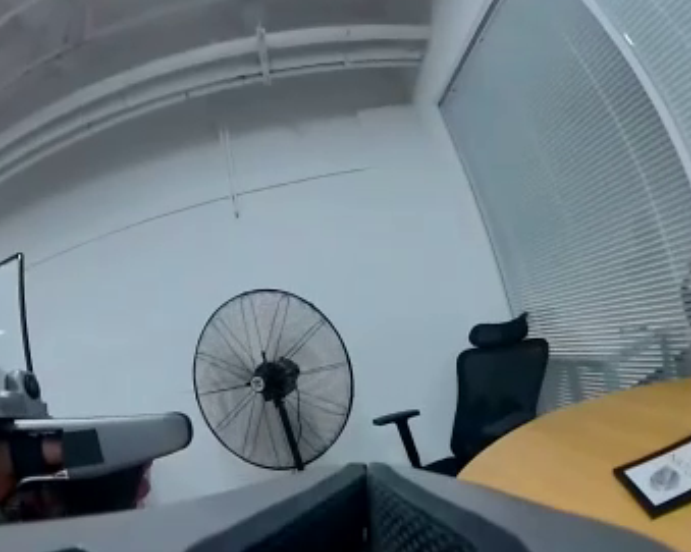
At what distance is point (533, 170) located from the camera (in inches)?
45.99

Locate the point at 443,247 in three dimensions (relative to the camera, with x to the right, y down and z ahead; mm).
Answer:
(565, -173, 1740)

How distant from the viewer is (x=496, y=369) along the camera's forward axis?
50.78 inches

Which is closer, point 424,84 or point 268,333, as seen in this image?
point 268,333

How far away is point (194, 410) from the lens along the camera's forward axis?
59.17 inches

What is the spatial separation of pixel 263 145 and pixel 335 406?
1.62m

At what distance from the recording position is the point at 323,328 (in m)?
1.18

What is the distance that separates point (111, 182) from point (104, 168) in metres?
0.15

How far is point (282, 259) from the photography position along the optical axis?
1711mm

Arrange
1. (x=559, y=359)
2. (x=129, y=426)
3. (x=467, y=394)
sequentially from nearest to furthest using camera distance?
(x=129, y=426), (x=559, y=359), (x=467, y=394)

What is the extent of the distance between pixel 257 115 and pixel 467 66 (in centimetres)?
131.8

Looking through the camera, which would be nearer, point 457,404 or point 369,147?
point 457,404

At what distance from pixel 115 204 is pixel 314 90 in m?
1.52

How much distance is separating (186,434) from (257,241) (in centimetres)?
164.6

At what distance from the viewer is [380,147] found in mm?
1912

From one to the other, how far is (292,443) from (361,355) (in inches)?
23.36

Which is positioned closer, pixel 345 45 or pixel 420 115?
pixel 345 45

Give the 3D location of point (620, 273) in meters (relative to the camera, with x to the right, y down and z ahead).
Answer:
(0.940, -0.035, 0.839)

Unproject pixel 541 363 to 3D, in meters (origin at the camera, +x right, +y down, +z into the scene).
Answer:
(0.813, 0.348, 1.103)

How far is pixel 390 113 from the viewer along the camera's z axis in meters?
2.00

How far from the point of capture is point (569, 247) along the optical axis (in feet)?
3.46

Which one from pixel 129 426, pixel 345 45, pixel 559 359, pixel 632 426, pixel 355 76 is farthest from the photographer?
pixel 355 76

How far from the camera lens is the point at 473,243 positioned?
1626mm
